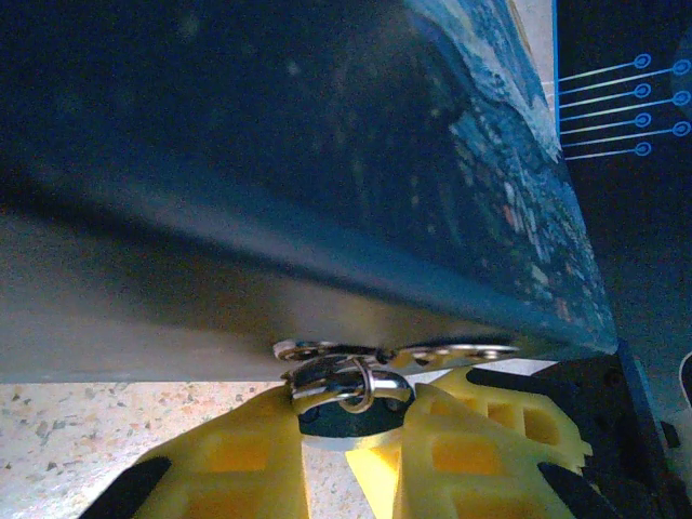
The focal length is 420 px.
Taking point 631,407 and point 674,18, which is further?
point 674,18

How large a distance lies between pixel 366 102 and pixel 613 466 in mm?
133

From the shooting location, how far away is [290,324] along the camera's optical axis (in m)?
0.061

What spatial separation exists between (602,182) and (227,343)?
24.75 inches

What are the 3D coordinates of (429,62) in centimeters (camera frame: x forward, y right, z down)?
(6.8, 1.4, -3.2)

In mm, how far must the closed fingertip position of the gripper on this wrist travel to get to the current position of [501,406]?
60

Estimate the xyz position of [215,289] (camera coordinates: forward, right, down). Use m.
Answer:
(0.045, -0.014, 0.003)

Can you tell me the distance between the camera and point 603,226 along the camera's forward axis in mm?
569

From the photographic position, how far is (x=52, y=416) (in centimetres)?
10.4

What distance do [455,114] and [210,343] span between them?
0.186 feet

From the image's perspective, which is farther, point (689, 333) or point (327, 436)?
point (689, 333)

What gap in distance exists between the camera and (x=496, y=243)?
7.2 cm

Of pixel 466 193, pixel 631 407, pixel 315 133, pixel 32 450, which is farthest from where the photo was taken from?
pixel 631 407

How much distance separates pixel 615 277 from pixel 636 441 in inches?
20.45

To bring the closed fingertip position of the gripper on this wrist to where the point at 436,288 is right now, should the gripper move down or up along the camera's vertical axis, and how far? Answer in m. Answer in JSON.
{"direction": "up", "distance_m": 0.030}

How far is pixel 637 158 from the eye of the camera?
540 mm

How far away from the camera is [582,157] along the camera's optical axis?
1.900 feet

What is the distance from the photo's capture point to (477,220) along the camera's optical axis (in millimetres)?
69

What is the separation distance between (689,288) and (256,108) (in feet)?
2.129

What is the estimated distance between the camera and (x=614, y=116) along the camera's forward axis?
0.552 metres

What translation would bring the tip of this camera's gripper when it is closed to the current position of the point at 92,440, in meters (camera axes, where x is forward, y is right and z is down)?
(0.018, -0.069, 0.014)

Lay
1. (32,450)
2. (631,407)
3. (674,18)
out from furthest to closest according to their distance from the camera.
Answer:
1. (674,18)
2. (631,407)
3. (32,450)

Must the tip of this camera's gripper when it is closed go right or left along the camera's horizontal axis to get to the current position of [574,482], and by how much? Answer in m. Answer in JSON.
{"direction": "right", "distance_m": 0.030}

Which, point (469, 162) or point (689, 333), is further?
point (689, 333)

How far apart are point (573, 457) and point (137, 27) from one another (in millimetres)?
140

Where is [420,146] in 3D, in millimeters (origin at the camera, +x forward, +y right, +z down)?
(61, 11, -16)

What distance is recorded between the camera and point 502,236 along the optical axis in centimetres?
7.5
